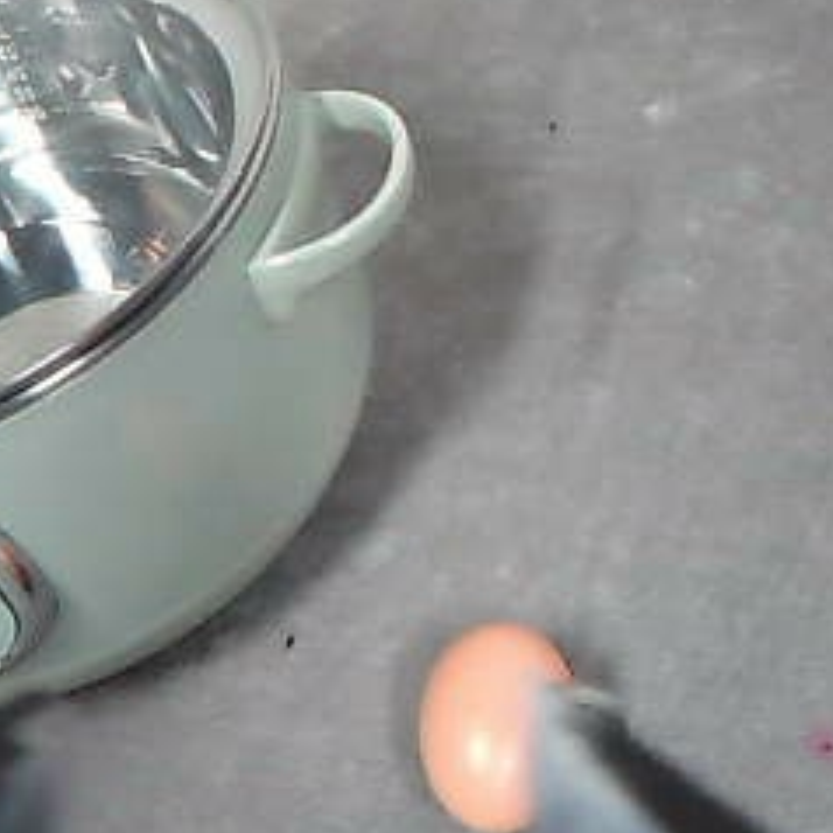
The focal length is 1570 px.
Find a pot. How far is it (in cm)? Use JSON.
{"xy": [82, 512], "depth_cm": 41.2}
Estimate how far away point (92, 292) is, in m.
0.554
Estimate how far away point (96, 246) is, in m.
0.548
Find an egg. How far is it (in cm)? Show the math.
Location: (477, 729)
Opposite edges: (457, 818), (516, 623)
Size in the image = sqrt((516 - 457)^2 + (818 - 623)^2) = 204 px
Real size ≈ 5.4 cm
Distance from the camera = focal length * real size / size in the image = 1570 * 5.4 / 204 = 41.6 cm
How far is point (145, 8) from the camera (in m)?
0.495
